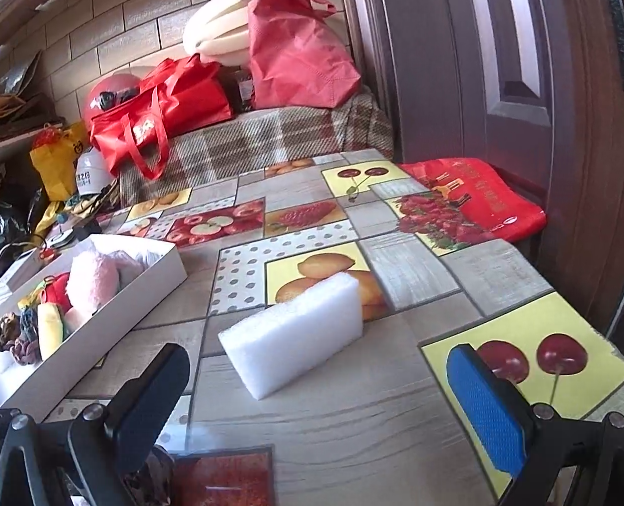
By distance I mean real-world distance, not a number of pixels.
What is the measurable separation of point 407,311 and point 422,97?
644mm

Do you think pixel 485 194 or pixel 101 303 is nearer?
pixel 101 303

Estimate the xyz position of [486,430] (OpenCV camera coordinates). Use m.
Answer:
(0.052, 0.054, 0.071)

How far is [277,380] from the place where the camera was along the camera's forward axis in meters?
0.179

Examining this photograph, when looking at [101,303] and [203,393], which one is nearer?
[203,393]

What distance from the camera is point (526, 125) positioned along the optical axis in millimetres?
454

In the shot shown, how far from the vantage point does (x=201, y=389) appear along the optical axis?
19.2 centimetres

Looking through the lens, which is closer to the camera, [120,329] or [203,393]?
[203,393]

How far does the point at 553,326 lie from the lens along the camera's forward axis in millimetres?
165

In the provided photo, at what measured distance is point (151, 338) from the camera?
24.8cm

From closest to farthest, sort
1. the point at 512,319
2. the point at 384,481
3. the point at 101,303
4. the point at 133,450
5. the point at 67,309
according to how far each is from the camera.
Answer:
the point at 133,450 < the point at 384,481 < the point at 512,319 < the point at 101,303 < the point at 67,309

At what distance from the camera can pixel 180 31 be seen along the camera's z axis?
81.5 centimetres

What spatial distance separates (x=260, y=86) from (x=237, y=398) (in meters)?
0.708

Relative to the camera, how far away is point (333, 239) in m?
0.341

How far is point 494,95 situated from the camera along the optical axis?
523 millimetres

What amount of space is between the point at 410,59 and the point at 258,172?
45.8 cm

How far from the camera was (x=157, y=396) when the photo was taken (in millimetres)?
82

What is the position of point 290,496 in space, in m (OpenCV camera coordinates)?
(-0.011, 0.122, 0.119)

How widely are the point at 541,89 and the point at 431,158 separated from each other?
37.1cm

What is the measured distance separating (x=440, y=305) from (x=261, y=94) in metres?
0.687

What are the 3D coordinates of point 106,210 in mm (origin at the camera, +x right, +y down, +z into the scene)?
(-638, -133, 799)

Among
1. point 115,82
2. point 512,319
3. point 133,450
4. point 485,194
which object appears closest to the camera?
point 133,450

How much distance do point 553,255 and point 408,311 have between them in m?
0.437
